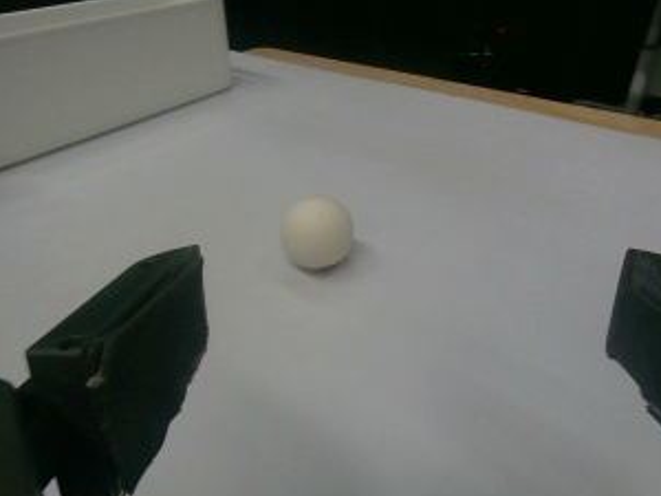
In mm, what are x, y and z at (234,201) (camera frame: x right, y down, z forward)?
(-66, -32, 337)

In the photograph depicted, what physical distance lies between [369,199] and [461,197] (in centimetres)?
6.4

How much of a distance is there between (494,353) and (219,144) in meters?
0.30

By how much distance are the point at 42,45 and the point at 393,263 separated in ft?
1.06

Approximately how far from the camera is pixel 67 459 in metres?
0.07

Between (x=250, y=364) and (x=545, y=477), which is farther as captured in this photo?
(x=250, y=364)

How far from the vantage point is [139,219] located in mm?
327

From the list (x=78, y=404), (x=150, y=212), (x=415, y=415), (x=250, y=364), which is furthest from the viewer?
(x=150, y=212)

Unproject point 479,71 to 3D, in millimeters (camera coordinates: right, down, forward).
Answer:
(596, -706, 1876)

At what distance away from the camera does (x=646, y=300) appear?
76mm

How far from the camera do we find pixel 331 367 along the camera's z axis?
216mm

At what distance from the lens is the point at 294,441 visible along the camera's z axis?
0.19m

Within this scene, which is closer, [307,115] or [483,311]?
[483,311]

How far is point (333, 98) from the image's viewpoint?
1.635 feet

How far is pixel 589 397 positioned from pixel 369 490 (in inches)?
3.91

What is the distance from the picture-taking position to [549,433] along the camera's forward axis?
0.594 ft

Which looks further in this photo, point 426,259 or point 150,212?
point 150,212

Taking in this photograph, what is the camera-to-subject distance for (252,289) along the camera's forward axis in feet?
0.86

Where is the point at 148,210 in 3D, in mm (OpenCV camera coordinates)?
(-124, -26, 335)

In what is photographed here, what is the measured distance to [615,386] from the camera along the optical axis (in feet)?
0.64

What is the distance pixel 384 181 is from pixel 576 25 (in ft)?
5.90

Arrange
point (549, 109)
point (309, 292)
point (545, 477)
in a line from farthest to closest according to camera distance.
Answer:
point (549, 109), point (309, 292), point (545, 477)

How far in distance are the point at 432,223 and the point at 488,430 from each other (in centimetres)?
14.6
